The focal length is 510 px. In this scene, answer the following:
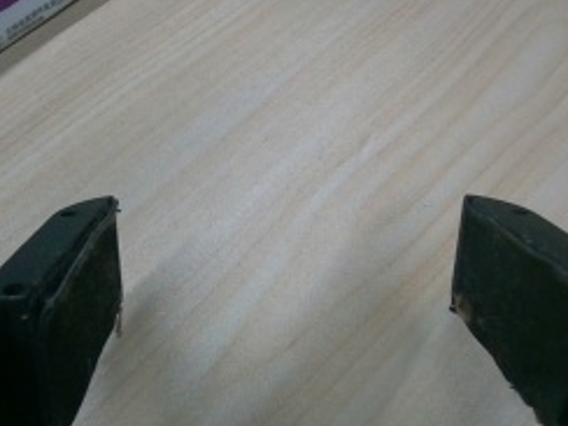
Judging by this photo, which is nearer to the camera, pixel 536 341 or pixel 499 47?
pixel 536 341

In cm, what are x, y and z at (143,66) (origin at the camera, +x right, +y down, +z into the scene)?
(-4.1, -4.3, 14.4)

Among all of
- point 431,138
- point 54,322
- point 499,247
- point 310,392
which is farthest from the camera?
point 431,138

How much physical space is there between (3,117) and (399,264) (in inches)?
4.38

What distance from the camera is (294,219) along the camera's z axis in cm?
12.7

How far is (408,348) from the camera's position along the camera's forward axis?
11.6cm

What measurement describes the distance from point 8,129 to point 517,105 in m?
0.14

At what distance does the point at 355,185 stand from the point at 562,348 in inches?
2.72

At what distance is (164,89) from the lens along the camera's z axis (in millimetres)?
141

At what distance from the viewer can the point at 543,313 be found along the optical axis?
75 mm

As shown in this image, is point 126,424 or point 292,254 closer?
point 126,424

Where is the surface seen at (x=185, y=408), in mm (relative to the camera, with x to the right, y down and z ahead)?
(-21, 40, 105)

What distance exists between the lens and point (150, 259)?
11.9cm

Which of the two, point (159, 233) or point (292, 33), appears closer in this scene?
point (159, 233)

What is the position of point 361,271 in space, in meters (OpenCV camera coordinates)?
(0.018, 0.014, 0.123)

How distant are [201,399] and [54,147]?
7.5 cm

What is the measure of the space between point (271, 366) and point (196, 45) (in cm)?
9.5

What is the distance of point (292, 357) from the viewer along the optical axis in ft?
0.37

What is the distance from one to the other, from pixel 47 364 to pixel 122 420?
0.05 metres

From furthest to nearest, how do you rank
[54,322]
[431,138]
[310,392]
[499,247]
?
[431,138] → [310,392] → [499,247] → [54,322]

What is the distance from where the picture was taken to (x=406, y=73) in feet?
0.50

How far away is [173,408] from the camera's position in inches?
4.13

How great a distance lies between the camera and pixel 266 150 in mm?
135
